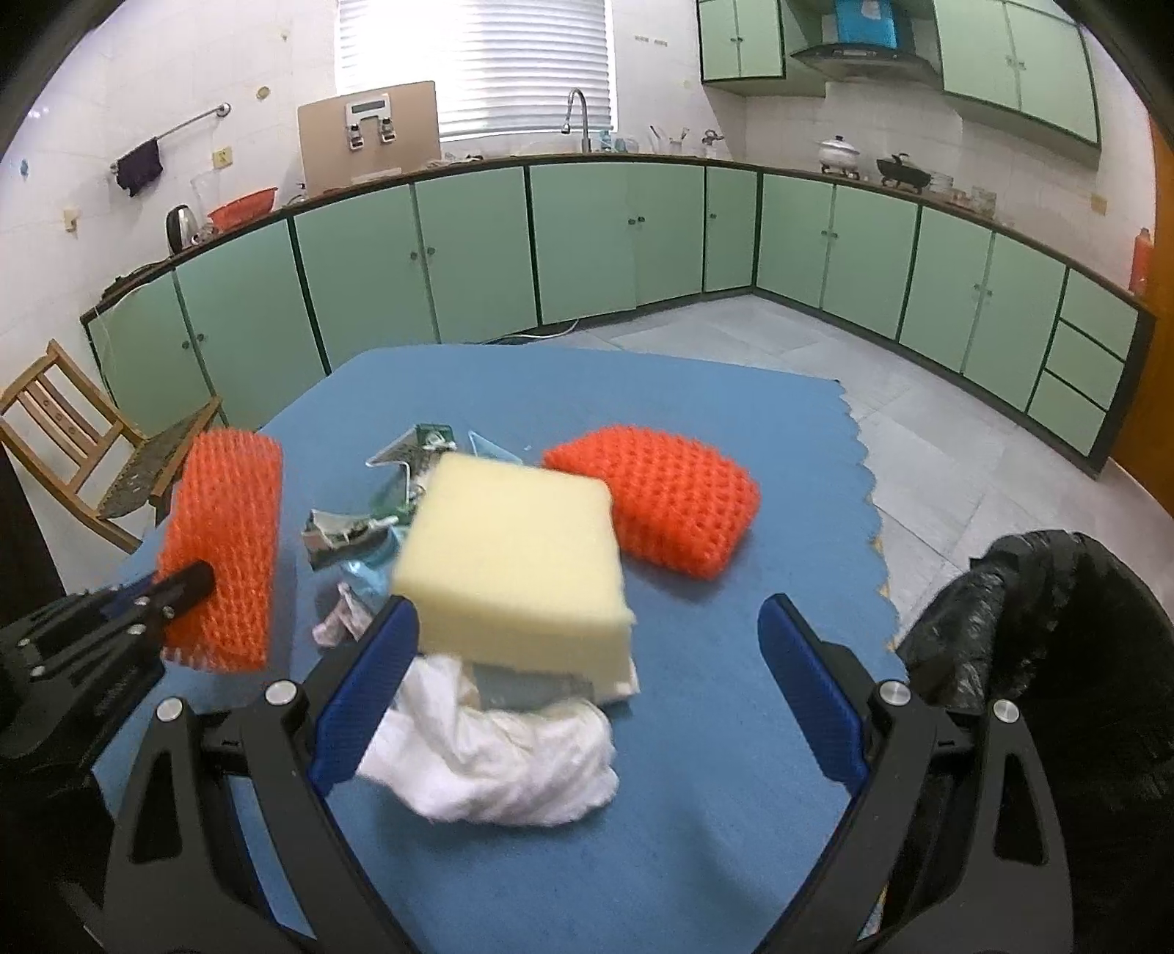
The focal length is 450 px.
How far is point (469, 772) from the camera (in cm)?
11.5
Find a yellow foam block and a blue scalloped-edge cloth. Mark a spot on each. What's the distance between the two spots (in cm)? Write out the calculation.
Yellow foam block: pixel (507, 564), depth ≈ 14.3 cm
Blue scalloped-edge cloth: pixel (723, 813), depth ≈ 13.3 cm
Offset across the image ≈ 12.8 cm
Depth offset = 14.3 - 13.3 = 1.0 cm
Distance = sqrt(offset across the image^2 + depth offset^2) = sqrt(12.8^2 + 1.0^2) = 12.8 cm
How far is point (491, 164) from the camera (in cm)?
129.9
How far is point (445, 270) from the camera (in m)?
1.447
